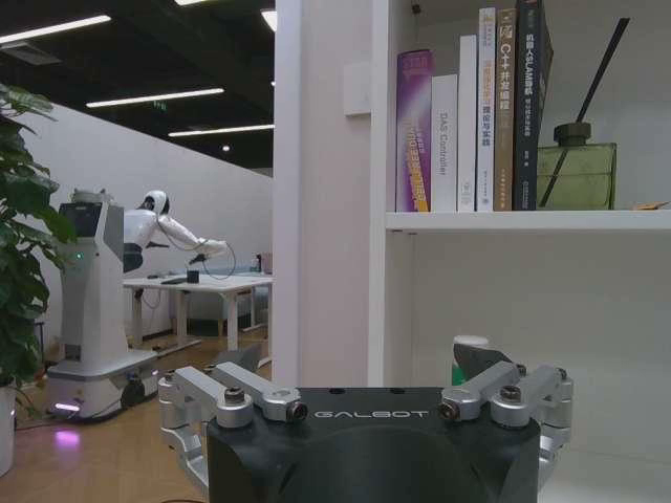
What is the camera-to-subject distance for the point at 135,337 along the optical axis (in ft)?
10.898

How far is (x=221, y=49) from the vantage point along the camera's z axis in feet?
16.724

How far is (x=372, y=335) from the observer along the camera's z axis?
18.26 inches

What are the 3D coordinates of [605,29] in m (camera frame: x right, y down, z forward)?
(0.392, -0.329, 0.590)

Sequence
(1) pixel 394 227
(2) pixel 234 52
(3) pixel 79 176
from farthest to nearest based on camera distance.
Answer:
1. (2) pixel 234 52
2. (3) pixel 79 176
3. (1) pixel 394 227

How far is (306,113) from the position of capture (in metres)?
0.743

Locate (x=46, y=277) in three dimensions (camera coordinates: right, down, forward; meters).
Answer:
(-2.251, 0.160, 3.197)

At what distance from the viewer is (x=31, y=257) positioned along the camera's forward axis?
1757mm

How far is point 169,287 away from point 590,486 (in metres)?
2.891

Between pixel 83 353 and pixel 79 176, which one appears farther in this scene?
pixel 79 176

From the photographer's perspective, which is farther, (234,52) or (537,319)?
(234,52)

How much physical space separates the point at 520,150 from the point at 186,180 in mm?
4598

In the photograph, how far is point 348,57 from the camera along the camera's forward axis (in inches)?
28.17

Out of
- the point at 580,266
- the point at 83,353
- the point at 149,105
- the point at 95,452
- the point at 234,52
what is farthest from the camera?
the point at 149,105

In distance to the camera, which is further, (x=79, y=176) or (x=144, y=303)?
(x=144, y=303)

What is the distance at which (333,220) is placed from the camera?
0.731 meters

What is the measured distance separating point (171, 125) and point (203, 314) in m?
3.859

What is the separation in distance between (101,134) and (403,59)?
13.124 ft

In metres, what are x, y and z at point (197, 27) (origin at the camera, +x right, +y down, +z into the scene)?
(-1.573, -2.631, 4.691)

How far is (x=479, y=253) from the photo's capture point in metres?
0.647

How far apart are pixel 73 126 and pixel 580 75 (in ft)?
13.076

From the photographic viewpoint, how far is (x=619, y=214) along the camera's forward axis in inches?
15.32

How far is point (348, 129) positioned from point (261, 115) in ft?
20.355
